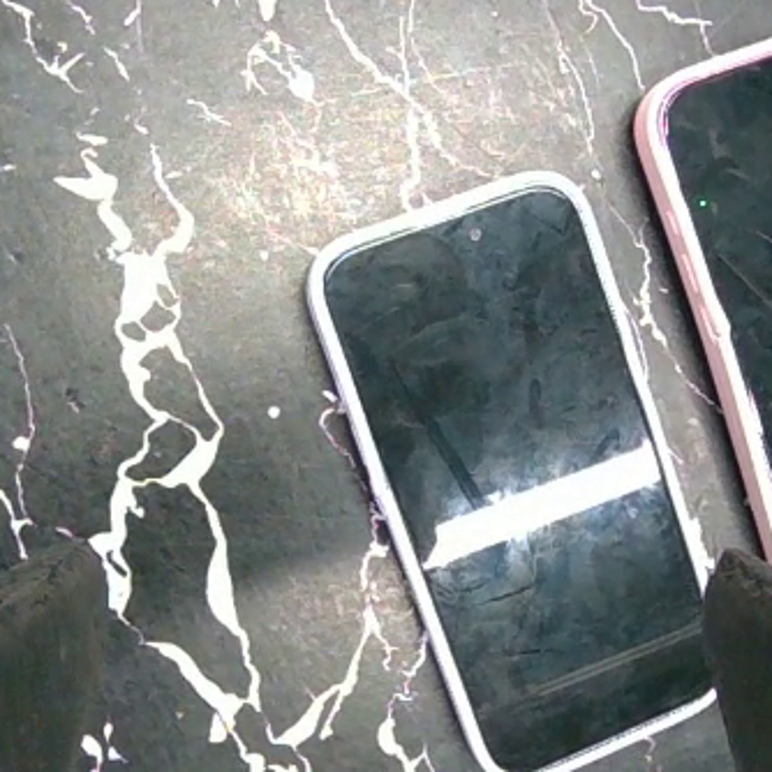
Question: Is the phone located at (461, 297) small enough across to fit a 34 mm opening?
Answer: no

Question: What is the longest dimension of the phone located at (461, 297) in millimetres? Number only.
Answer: 151

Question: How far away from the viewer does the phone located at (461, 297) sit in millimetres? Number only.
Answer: 249

